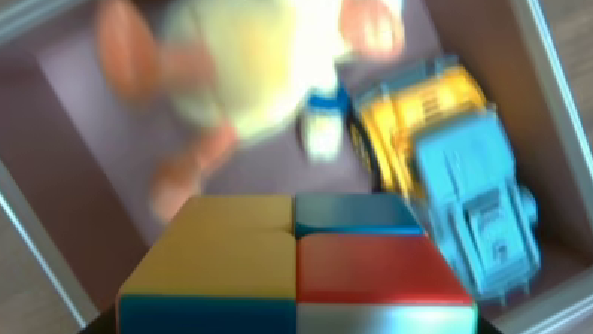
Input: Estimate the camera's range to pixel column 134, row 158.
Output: Depth: 248 mm.
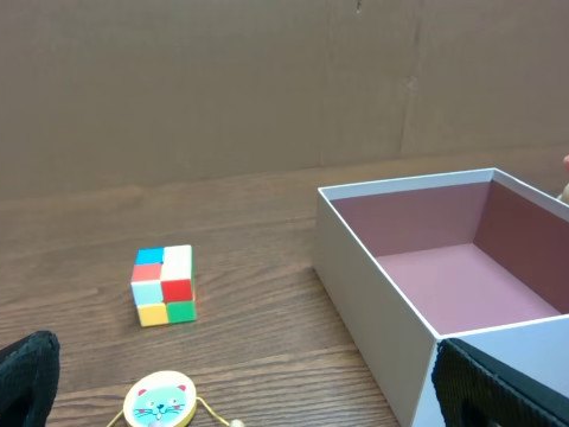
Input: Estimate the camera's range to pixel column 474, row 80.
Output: Depth: 649 mm.
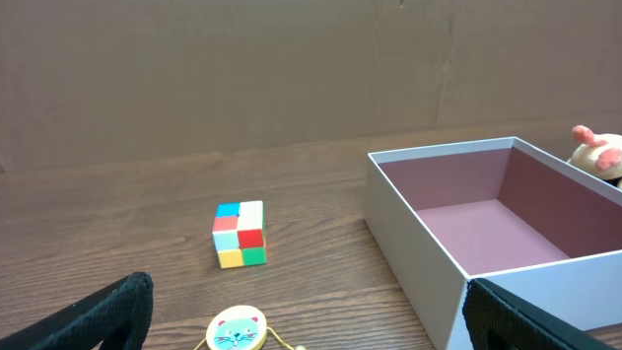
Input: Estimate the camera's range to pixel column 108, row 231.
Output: Depth: 403 mm.
